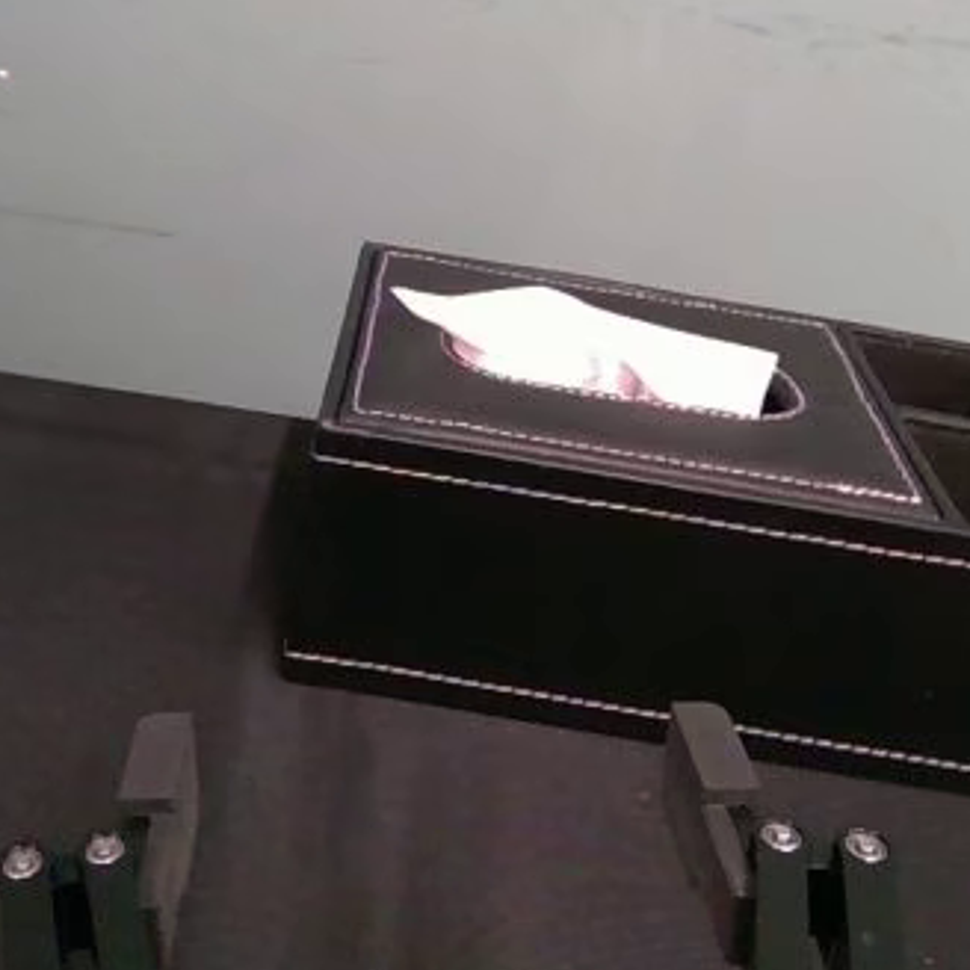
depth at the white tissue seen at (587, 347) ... 35.9 centimetres
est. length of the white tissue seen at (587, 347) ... 11.1 centimetres
